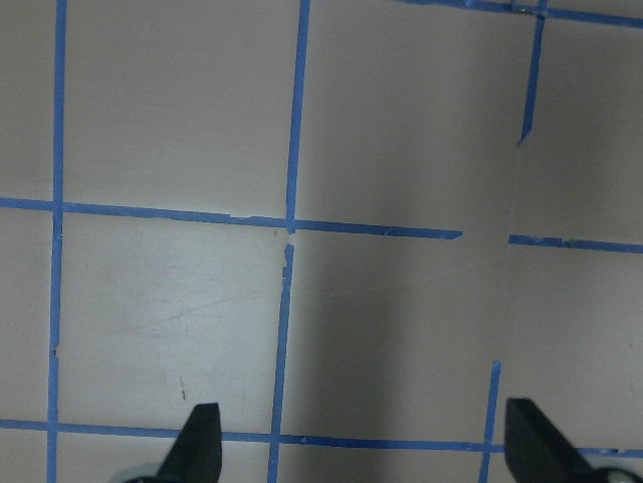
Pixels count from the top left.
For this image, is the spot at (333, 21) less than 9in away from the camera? nope
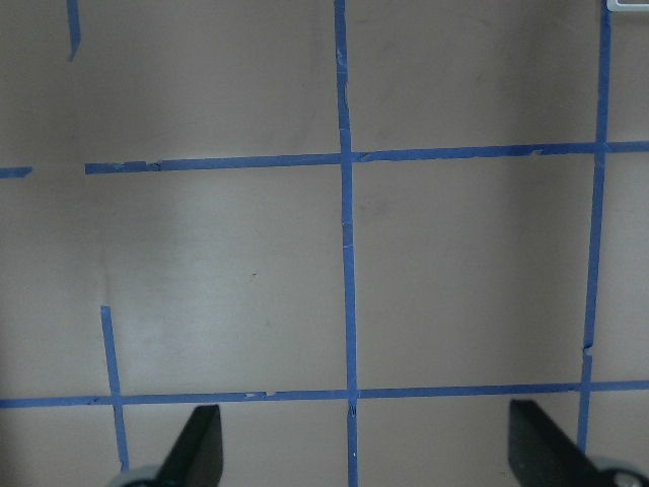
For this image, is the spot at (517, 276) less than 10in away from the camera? nope
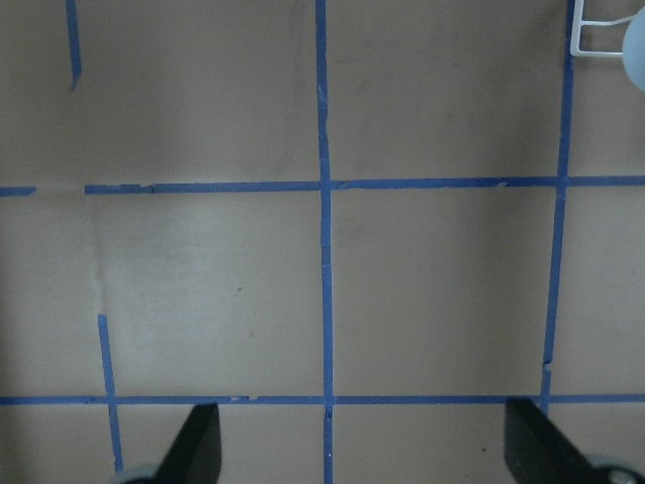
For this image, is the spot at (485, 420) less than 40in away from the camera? yep
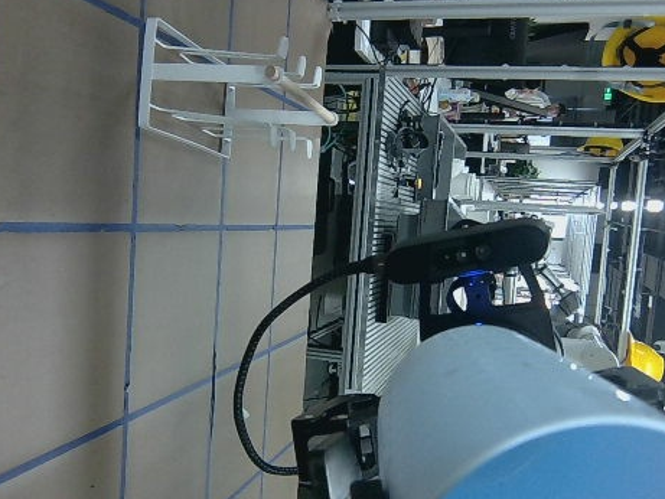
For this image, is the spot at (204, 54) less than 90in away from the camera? yep
